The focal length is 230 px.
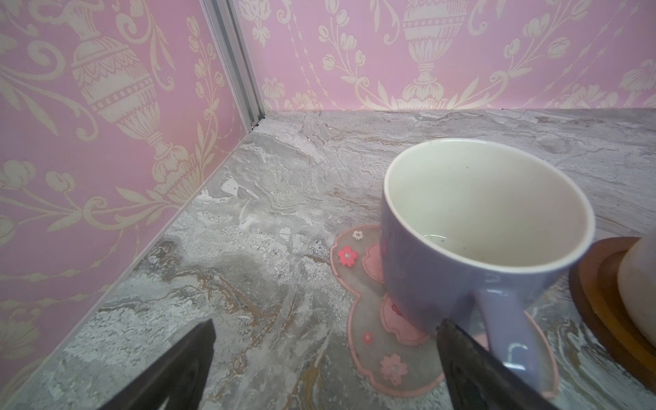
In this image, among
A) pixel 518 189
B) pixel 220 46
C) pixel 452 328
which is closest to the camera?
pixel 452 328

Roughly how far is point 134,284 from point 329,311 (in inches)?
6.99

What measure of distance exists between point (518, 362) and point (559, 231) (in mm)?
62

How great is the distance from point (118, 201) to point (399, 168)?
0.311 meters

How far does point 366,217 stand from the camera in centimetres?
22.8

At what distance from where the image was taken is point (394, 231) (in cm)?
10.9

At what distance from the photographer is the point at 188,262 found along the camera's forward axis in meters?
0.214

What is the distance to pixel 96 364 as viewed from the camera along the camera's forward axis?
0.163 meters

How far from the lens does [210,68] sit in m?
0.380

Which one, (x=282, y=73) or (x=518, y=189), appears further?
(x=282, y=73)

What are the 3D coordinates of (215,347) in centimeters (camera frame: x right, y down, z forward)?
(-7.7, 9.6, 16.1)

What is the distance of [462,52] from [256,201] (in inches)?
14.17

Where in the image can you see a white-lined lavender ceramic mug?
[479, 231]

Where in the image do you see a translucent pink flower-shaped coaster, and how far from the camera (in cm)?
[391, 358], 14.3 cm

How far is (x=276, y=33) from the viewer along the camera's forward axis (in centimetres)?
39.1

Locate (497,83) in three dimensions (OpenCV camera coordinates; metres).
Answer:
(0.266, -0.170, 0.355)

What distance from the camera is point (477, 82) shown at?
361 millimetres

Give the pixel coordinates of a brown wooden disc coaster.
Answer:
(600, 301)

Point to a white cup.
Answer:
(639,294)

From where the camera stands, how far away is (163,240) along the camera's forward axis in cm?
23.8

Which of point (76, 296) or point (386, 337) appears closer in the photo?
point (386, 337)
